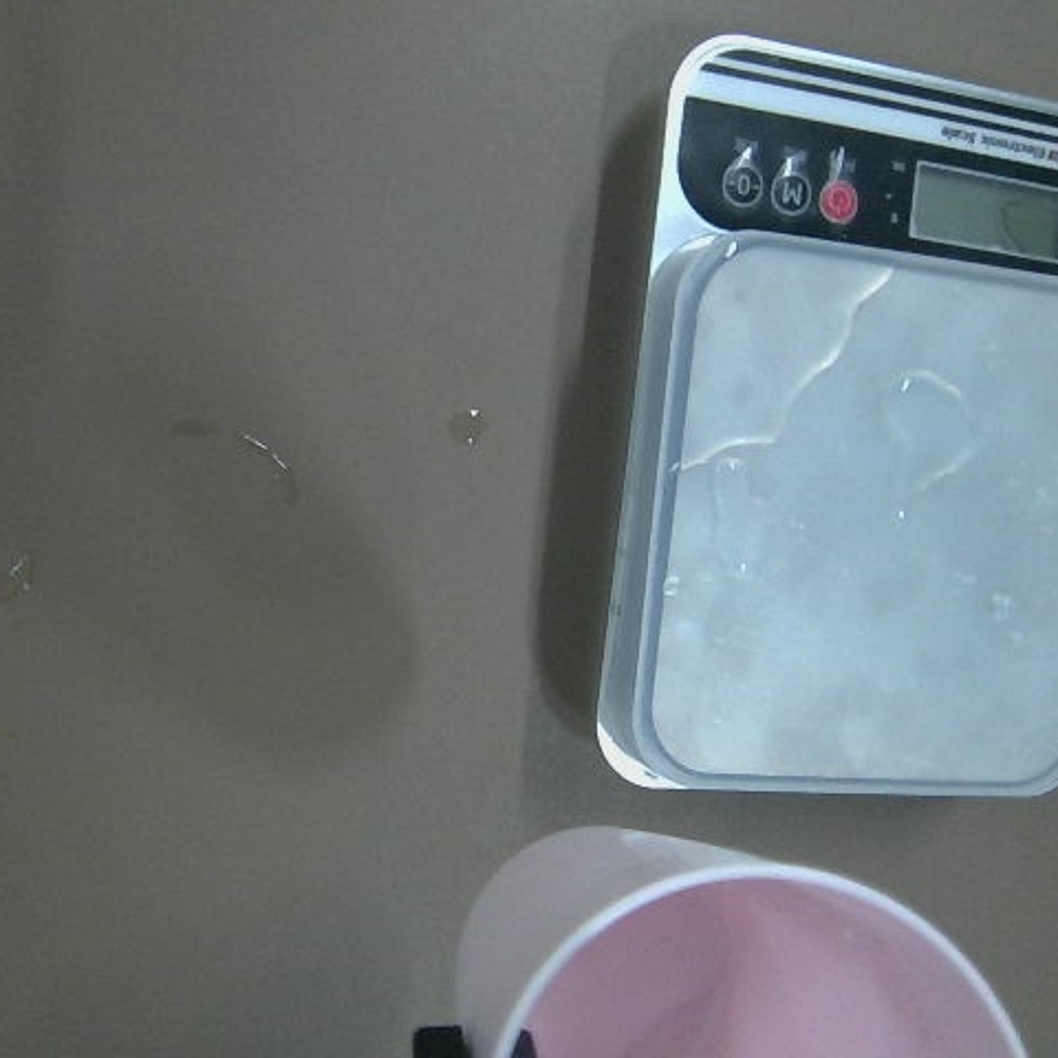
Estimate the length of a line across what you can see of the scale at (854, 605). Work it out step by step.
Physical size ≈ 19.7 cm
Edge pixels: (836, 790), (920, 76)
Apparent size = √((920 − 836)² + (790 − 76)²) = 719 px
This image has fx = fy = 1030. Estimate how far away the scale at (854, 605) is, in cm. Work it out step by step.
Distance from the camera = focal length × physical size ÷ apparent size = 1030 × 19.7 ÷ 719 = 28.2 cm
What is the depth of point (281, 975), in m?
0.288
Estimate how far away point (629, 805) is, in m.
0.305
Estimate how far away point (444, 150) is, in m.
0.276
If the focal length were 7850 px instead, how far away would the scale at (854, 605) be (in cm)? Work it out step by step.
Distance from the camera = focal length × physical size ÷ apparent size = 7850 × 19.7 ÷ 719 = 215.1 cm
